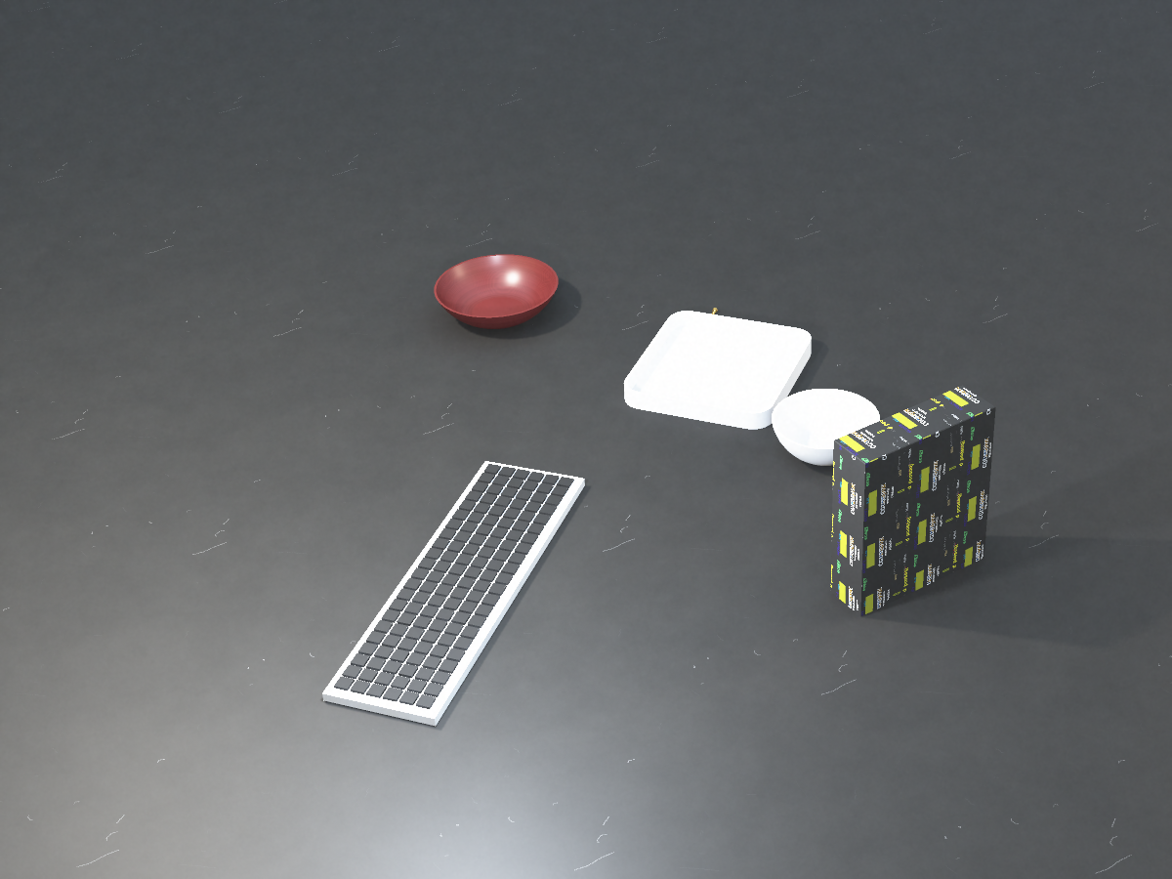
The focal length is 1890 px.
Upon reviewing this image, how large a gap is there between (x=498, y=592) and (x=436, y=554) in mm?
105

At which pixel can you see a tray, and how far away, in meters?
[718,369], 2.469 meters

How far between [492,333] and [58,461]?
1.959 ft

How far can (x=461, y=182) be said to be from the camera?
2957mm

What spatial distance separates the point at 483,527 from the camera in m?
2.199

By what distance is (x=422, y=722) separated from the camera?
1.957 metres

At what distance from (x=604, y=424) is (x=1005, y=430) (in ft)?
1.627

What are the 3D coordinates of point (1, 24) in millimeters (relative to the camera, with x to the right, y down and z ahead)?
(-1113, -789, 3607)

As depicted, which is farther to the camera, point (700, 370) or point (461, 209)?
point (461, 209)

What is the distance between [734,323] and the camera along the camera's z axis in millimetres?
2532

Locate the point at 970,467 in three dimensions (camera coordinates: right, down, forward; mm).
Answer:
(412, 30, 2034)

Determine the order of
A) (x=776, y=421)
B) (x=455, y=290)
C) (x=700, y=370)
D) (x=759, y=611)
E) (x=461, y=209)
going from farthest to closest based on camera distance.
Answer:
1. (x=461, y=209)
2. (x=455, y=290)
3. (x=700, y=370)
4. (x=776, y=421)
5. (x=759, y=611)

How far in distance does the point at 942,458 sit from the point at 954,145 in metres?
1.090

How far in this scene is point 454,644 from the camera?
2034mm

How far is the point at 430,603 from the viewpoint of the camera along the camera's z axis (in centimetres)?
209.3

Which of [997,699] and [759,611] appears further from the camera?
[759,611]

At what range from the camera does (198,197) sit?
9.734 ft

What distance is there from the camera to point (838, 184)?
287.7cm
